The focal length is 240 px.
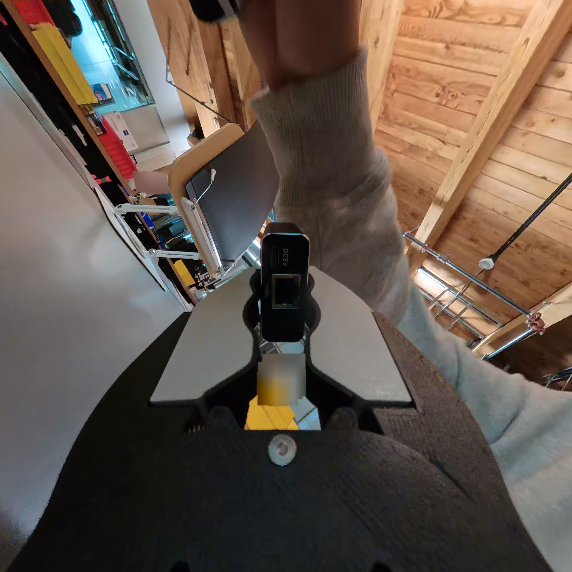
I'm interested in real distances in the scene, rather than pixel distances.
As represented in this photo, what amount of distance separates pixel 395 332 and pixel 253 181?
66.4 centimetres

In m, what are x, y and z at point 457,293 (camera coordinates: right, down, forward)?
(2.096, 0.097, 2.940)

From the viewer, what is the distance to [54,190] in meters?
0.233

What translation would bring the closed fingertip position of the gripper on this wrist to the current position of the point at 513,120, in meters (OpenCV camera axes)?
(1.780, -1.282, 1.732)

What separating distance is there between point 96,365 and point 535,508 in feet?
1.212

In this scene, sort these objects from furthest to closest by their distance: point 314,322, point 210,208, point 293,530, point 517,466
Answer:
point 210,208 > point 517,466 > point 314,322 > point 293,530

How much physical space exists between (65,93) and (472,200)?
3164 millimetres

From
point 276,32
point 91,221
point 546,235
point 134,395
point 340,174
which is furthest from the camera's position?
point 546,235

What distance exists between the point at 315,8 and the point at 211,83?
20.124 ft

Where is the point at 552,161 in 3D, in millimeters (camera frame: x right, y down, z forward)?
(2017, -940, 1819)

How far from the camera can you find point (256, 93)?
4.107 meters

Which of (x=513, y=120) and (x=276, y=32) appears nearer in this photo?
(x=276, y=32)

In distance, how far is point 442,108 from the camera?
2.207 metres

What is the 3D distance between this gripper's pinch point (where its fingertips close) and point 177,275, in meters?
2.613

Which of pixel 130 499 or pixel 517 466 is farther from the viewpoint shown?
pixel 517 466

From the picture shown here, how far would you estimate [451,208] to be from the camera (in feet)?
7.885

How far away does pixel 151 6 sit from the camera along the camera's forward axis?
16.296 ft

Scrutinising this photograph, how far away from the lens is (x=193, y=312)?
0.093 metres

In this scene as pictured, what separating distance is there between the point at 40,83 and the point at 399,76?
2811 millimetres

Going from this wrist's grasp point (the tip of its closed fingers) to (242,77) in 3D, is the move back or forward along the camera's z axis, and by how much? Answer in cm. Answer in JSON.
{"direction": "forward", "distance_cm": 371.6}

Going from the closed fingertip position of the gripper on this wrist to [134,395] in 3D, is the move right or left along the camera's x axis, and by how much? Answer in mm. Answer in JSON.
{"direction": "left", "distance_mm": 39}

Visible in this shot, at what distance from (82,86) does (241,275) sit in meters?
1.862

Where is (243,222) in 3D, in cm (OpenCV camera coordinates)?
(-12.1, -17.8, 67.7)

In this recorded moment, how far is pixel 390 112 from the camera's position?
2.604 metres

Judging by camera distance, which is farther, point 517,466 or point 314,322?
point 517,466

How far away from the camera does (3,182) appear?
0.149 m

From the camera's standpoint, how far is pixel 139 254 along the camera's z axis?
522mm
